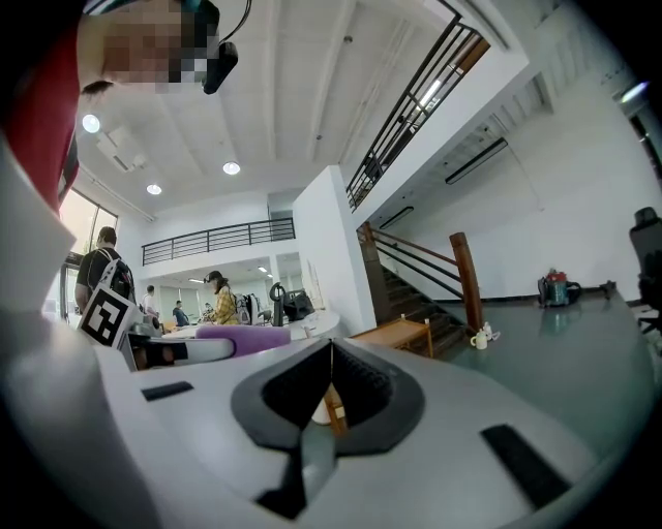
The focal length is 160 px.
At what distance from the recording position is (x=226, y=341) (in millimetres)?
158

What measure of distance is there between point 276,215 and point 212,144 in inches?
136.96

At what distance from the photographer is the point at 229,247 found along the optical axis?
4515 millimetres

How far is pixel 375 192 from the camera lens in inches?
114.05

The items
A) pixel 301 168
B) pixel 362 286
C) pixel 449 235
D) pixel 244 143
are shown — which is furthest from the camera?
pixel 301 168

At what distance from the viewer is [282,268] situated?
17.322 ft

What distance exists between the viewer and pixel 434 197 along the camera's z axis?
9.350ft

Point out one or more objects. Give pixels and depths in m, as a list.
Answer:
- wooden cart [398,334]: 0.803 m

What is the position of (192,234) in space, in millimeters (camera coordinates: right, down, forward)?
(-4654, -965, 4211)

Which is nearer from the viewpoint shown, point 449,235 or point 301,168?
point 449,235

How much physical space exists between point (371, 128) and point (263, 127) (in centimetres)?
339.1

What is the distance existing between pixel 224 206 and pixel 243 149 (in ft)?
6.775

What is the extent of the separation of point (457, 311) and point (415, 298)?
1152mm

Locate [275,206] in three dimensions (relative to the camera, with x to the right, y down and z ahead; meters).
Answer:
(-2.297, -2.342, 6.059)

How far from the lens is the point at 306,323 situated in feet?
3.878

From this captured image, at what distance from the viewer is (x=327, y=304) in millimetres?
2022

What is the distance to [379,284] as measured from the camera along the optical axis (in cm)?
110.6

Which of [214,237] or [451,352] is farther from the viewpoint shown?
[214,237]
